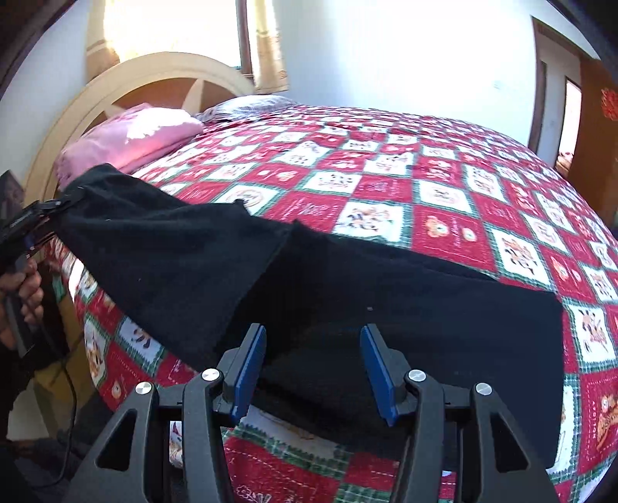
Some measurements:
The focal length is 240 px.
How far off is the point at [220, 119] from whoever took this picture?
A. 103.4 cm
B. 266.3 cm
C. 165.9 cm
A
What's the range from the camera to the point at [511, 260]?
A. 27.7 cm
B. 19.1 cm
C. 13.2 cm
B
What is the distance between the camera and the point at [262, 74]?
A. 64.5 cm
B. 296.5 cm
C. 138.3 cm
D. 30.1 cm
C
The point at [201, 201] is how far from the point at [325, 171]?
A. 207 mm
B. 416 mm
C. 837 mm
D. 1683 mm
A
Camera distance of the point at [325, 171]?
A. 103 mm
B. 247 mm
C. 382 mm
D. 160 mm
C
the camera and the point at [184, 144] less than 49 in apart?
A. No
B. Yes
B
